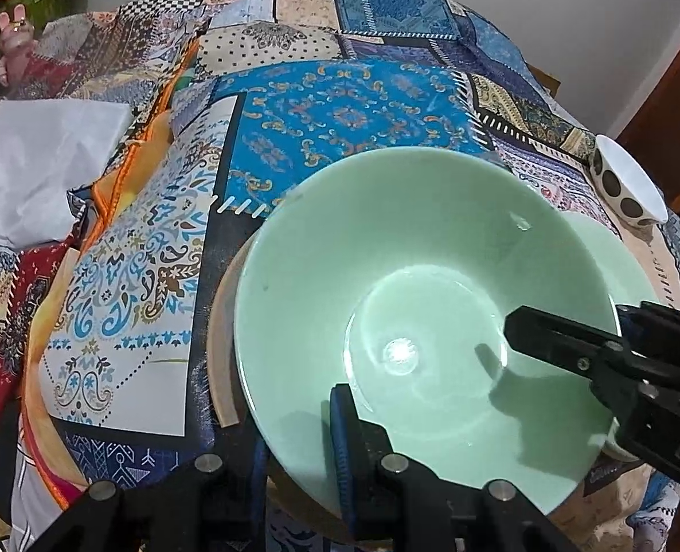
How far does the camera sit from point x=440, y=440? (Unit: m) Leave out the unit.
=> 0.131
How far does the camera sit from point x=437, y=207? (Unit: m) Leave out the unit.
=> 0.152
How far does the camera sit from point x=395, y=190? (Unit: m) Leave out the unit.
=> 0.145
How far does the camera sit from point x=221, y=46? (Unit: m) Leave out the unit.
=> 0.440
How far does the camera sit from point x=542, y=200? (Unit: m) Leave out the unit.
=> 0.139
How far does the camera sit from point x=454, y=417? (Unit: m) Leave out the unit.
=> 0.137
